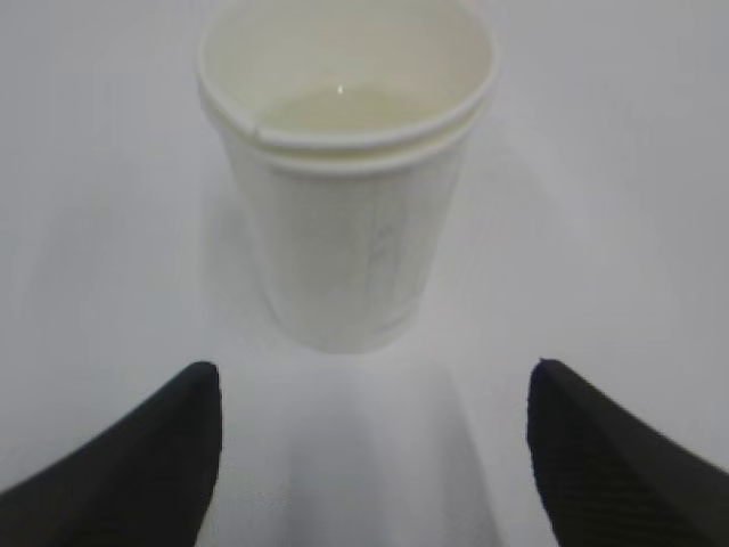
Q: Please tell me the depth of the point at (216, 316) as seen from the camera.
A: About 8 inches.
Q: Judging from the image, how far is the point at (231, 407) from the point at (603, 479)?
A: About 5 inches.
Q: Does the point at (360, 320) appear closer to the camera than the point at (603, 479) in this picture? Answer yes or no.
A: No.
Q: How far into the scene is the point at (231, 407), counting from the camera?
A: About 7 inches.
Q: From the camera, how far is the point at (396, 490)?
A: About 6 inches.
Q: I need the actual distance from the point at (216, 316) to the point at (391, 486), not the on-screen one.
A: About 3 inches.
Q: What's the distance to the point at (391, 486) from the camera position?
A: About 6 inches.
